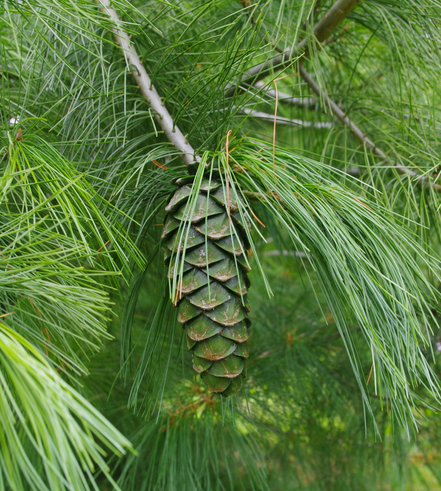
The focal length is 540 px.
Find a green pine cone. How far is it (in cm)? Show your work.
Position in the image: (215, 290)
Opposite edges: (203, 180), (225, 396)
Apparent size = sqrt((225 - 203)^2 + (396 - 180)^2) = 217 px
Real size ≈ 14.5 cm
Depth = focal length * real size / apparent size = 540 * 14.5 / 217 = 36.1 cm
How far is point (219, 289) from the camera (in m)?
0.36
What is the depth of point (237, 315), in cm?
36.0
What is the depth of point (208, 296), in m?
0.35
